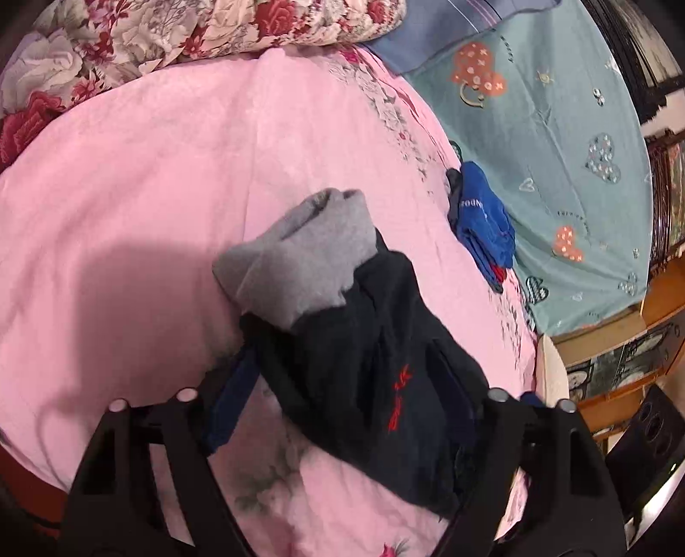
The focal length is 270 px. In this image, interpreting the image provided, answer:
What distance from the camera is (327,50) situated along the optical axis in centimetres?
33.2

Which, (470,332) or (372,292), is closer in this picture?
(372,292)

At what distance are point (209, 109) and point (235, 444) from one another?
0.695ft

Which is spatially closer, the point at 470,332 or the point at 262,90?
the point at 262,90

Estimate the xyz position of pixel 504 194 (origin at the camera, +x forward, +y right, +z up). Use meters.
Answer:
(0.617, 0.456, 0.233)

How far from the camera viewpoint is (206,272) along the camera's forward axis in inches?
4.64

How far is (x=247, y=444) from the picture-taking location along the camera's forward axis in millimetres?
97

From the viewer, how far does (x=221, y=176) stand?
0.141 metres

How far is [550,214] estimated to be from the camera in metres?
0.596

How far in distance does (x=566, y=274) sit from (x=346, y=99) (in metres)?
0.919

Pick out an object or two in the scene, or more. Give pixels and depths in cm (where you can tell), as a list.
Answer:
- floral quilt (171, 33)
- pink bed sheet (149, 192): 10.4 cm
- teal pillow (557, 128)
- folded blue garment (484, 222): 43.0 cm

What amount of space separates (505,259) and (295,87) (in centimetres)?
51.4

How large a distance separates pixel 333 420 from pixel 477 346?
1.138ft

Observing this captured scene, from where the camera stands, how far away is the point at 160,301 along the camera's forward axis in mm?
96

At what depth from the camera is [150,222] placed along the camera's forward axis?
0.101 m

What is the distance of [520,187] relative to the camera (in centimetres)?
58.6

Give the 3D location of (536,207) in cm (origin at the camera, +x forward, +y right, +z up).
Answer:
(60.2, 56.9, 20.4)

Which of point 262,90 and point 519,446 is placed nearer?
point 519,446
